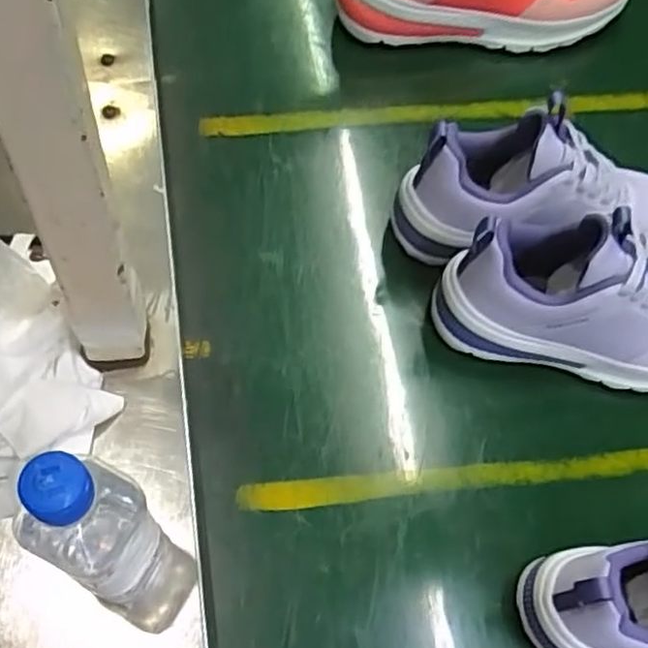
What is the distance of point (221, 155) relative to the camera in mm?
637

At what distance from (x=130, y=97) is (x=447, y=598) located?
49.1cm

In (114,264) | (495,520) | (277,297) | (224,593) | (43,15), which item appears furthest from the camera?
(277,297)

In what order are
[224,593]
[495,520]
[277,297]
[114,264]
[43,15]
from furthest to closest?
[277,297] → [495,520] → [224,593] → [114,264] → [43,15]

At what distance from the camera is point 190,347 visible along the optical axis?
536 mm

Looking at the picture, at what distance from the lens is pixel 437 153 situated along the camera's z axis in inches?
21.21

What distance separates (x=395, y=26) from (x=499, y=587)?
1.676 ft

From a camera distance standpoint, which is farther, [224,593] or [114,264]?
[224,593]

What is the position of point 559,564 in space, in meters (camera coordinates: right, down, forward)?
(0.153, 0.158, 0.445)

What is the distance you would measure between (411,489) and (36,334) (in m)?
0.289

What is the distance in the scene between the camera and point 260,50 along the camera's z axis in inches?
27.80

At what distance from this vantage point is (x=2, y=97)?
283 mm

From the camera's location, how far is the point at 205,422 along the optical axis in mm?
511

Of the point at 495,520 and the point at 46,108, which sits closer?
the point at 46,108

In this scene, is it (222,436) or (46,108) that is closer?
(46,108)

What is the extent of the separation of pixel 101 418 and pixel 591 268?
1.120 ft

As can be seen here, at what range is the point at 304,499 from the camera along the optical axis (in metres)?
0.485

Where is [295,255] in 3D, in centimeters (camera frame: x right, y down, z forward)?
(-2.6, -5.4, 59.2)

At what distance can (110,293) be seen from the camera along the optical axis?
1.353 feet

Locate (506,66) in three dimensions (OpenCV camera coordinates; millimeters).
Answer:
(172, -242, 745)

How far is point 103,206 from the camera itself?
36.3 cm

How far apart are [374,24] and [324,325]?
0.310 m

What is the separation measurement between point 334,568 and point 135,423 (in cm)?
17.5
